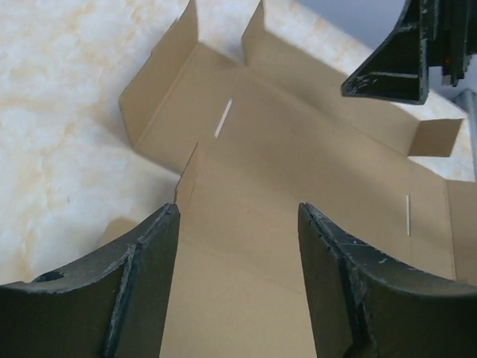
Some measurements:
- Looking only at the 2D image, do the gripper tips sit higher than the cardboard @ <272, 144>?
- No.
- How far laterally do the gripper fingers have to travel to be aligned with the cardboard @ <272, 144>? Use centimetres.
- Probably 3.9 centimetres right.
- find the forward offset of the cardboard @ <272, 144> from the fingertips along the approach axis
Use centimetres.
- 18.8 centimetres ahead.
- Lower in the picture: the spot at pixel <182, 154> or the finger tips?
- The finger tips are lower in the picture.
